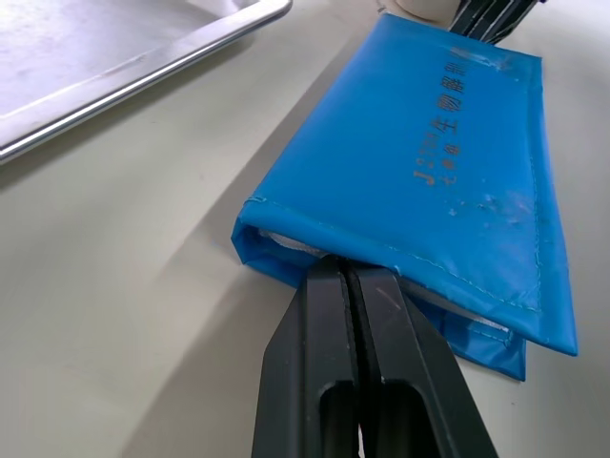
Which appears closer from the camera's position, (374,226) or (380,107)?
(374,226)

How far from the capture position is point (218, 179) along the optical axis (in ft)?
0.43

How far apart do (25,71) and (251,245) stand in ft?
0.37

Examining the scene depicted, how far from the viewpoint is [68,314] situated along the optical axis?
93 millimetres

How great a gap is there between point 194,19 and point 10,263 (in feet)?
0.49

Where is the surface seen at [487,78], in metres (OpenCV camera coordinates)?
(0.076, -0.063, 0.154)

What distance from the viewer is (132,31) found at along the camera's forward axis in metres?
0.17

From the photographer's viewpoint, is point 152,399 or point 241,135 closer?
point 152,399

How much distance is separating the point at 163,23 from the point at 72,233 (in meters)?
0.12

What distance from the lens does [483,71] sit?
0.520 ft

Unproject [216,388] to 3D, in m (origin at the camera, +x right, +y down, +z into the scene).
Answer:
(-0.021, 0.038, 0.088)

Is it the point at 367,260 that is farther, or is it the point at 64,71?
the point at 64,71

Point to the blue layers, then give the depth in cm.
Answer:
(429,161), 11.2 cm

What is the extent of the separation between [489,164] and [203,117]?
107 mm

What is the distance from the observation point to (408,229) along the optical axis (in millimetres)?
92

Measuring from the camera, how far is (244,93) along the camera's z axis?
0.17 meters

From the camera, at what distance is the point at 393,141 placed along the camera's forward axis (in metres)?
0.12

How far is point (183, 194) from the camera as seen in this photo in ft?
0.41
